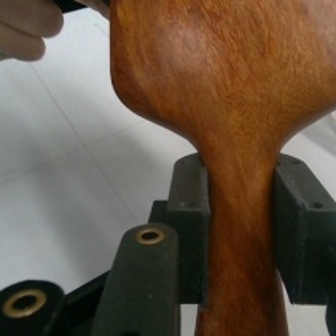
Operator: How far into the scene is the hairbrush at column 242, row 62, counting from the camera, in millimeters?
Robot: 86 millimeters.
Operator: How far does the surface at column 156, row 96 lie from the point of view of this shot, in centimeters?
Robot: 9.1 centimeters.
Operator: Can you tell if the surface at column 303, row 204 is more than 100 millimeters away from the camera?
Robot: No.
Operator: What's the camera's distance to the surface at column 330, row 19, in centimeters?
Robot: 8.3 centimeters.
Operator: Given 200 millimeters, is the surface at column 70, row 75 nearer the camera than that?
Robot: No.
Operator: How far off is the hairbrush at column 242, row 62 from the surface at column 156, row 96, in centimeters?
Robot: 2.4 centimeters.
